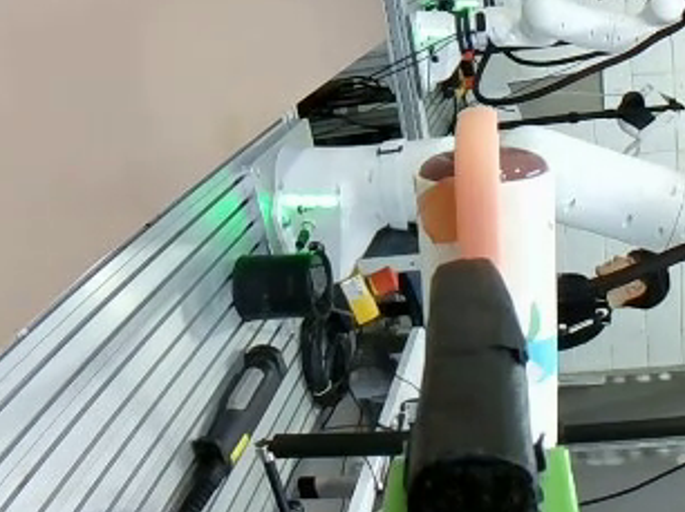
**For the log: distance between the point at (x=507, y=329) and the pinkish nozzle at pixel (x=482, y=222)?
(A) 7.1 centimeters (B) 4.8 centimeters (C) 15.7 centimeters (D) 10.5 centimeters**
(B)

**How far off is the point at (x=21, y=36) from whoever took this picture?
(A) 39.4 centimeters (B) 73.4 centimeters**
(A)

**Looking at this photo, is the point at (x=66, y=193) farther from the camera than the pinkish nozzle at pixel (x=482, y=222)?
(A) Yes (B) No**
(A)

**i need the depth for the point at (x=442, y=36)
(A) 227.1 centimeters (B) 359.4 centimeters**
(A)

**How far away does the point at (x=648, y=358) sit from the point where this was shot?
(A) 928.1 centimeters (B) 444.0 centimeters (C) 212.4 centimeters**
(B)

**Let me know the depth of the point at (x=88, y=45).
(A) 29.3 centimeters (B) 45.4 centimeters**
(B)

